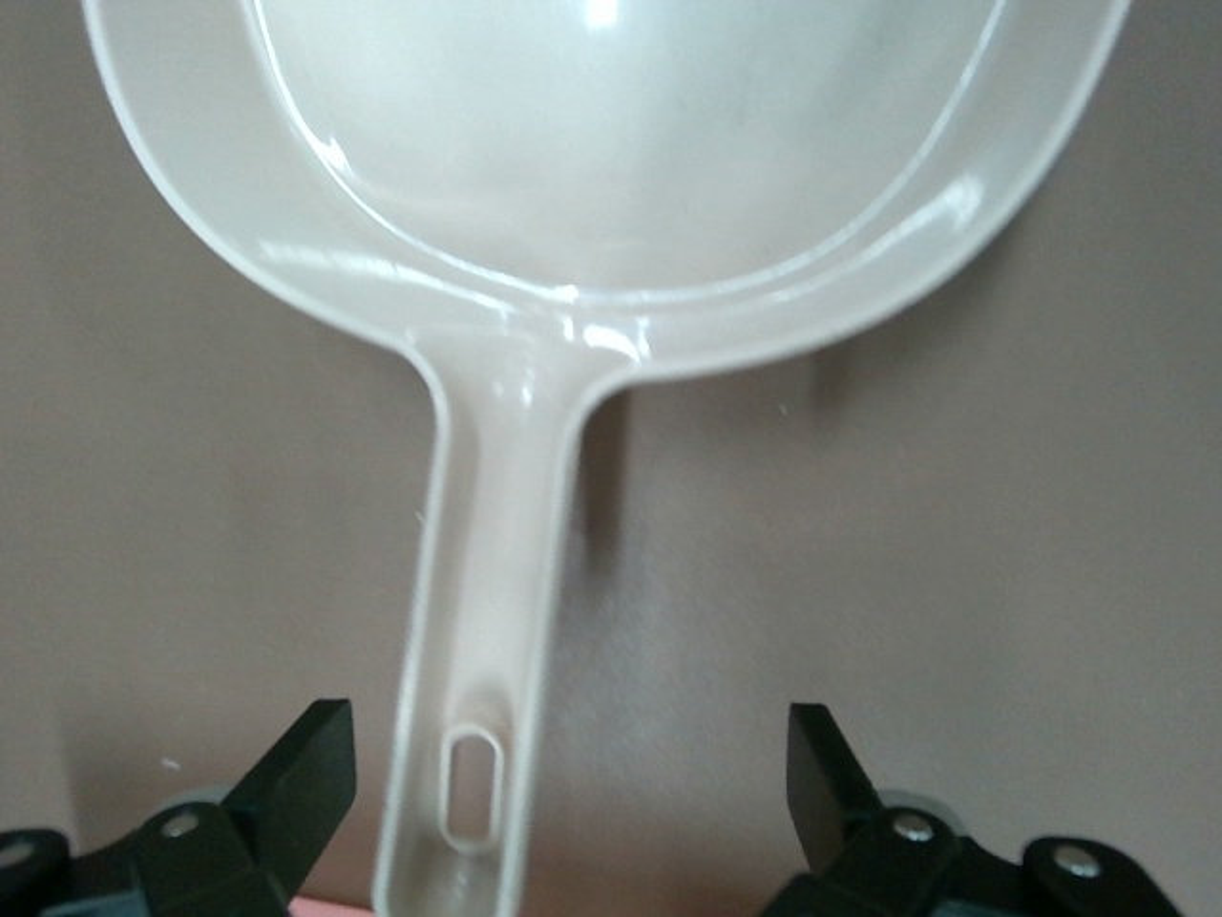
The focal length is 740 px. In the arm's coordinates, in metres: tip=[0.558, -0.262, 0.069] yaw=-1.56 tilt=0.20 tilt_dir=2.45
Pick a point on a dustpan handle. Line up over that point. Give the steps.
Dustpan handle: pixel (480, 648)
Where the gripper would land: (614, 608)
Gap right in the image: about -0.020 m
Gap up in the image: about 0.022 m (measured parallel to the ground, though from here the point appears below the landing spot)
Image right, in the arm's axes = (cos(yaw), sin(yaw)) = (cos(-1.56), sin(-1.56)) = (0.011, -1.000)
Image up, in the arm's axes = (-sin(yaw), cos(yaw)) = (1.000, 0.011)
Move = gap right * image right + gap up * image up = -0.020 * (0.011, -1.000) + 0.022 * (1.000, 0.011) = (0.022, 0.020) m
New position = tip + move = (0.558, -0.262) + (0.022, 0.020) = (0.580, -0.242) m
Length of the move = sqrt(0.022^2 + 0.020^2) = 0.030 m
Already lined up (within 0.02 m)? 0.030 >= 0.02, so no
